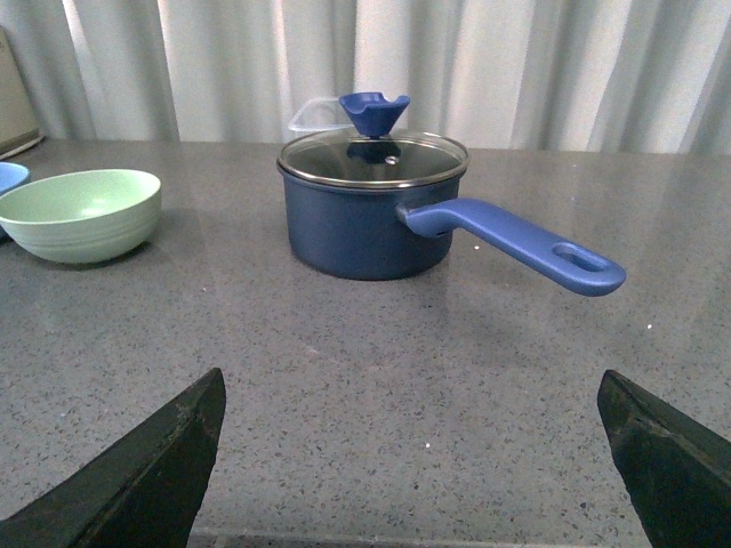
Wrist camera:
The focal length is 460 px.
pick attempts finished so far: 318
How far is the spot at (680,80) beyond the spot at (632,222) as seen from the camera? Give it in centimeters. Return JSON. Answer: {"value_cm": 20.5}
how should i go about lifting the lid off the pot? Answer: grip the knob and lift straight up
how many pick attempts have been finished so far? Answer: 318 pick attempts
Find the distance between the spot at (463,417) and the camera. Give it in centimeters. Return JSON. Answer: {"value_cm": 26.6}
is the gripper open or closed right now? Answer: it's open, with its two fingers spread wide apart.
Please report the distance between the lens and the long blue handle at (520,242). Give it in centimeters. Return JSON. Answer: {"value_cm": 25.2}
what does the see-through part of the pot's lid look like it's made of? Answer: glass, or something like it
